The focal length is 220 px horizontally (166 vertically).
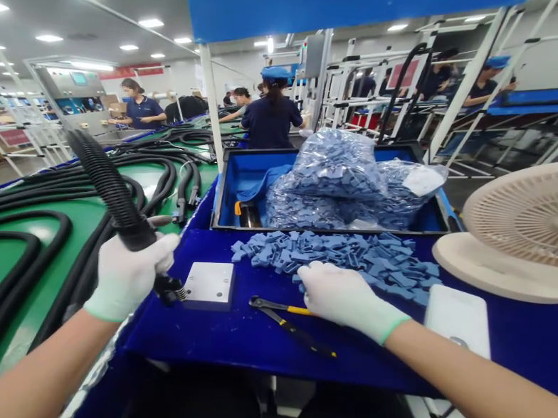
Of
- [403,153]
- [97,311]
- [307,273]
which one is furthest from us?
[403,153]

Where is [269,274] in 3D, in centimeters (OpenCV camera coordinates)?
(-2.3, 19.3, 49.7)

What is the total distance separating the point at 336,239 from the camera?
1.903ft

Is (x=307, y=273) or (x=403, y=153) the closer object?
(x=307, y=273)

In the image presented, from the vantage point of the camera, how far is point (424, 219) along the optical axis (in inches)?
30.70

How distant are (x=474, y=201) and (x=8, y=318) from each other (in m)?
0.998

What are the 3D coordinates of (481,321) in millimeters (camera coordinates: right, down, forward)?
(310, 236, 426)

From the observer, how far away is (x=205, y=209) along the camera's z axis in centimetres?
79.8

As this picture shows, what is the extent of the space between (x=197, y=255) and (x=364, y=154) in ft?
1.840

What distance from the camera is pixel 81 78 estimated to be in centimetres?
210.9

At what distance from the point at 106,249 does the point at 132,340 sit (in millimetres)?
255

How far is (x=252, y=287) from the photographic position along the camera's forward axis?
0.460 meters

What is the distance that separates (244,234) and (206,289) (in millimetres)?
257

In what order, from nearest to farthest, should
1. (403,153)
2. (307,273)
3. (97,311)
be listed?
(97,311), (307,273), (403,153)

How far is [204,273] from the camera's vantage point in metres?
0.424

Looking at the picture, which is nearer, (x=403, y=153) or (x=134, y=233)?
(x=134, y=233)

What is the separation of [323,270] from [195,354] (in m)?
0.274

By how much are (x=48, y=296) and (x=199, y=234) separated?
45.2cm

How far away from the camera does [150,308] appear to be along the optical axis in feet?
1.274

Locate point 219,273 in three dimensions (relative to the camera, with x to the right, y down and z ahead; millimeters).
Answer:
(-120, 172, 430)

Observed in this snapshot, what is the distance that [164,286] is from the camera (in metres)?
0.306

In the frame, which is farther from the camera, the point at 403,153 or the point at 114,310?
the point at 403,153

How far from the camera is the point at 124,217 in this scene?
0.757 feet
